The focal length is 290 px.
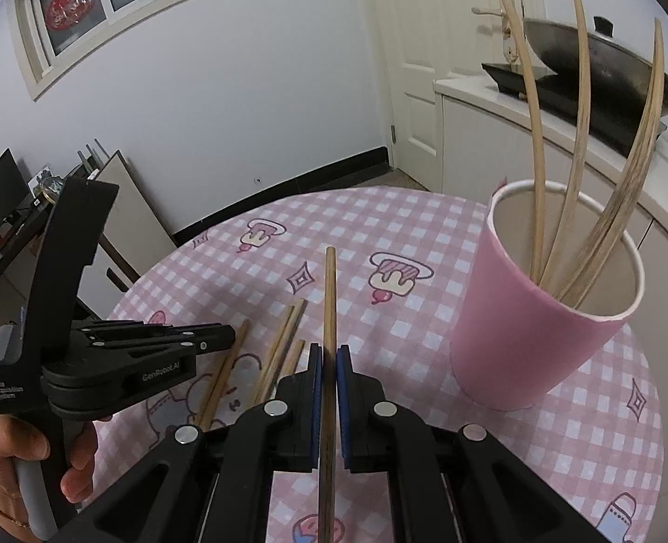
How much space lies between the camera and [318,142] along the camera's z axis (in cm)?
146.6

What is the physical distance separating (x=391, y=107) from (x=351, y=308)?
4.935 feet

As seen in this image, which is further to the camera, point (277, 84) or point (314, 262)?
point (277, 84)

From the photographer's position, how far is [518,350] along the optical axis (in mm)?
94

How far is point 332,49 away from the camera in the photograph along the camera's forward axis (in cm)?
112.0

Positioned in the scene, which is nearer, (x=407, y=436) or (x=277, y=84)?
(x=407, y=436)

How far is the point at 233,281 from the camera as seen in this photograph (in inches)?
10.01

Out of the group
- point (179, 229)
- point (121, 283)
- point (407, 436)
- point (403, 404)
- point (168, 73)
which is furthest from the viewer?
point (179, 229)

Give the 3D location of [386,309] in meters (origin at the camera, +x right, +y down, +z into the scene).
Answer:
(0.038, 0.027, 0.205)

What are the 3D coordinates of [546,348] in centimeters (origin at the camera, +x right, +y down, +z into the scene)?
(7.8, 2.7, 8.2)

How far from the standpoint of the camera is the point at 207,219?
1515 millimetres

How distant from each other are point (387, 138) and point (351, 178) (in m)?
0.327

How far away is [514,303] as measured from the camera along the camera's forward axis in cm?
8.6

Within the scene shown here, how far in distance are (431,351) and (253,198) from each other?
1.529 m

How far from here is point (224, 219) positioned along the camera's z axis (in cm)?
154.9

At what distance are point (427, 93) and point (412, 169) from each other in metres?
0.498

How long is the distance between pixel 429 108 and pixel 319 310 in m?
1.246

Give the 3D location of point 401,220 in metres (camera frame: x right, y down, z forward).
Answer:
(0.064, -0.048, 0.266)

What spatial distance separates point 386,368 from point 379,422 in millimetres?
107

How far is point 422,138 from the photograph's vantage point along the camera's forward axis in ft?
4.158

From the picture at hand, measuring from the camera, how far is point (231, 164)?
136.4 centimetres

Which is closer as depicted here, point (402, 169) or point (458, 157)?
point (458, 157)

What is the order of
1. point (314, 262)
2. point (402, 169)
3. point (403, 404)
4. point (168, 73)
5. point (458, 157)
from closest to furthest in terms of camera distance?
1. point (403, 404)
2. point (314, 262)
3. point (458, 157)
4. point (168, 73)
5. point (402, 169)
